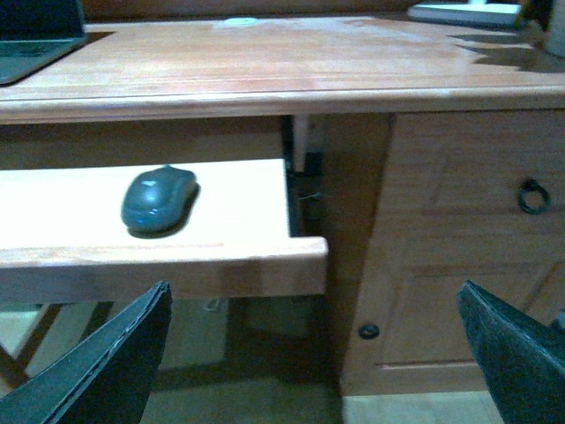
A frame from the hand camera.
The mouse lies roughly 22.9 centimeters from the fingertips.
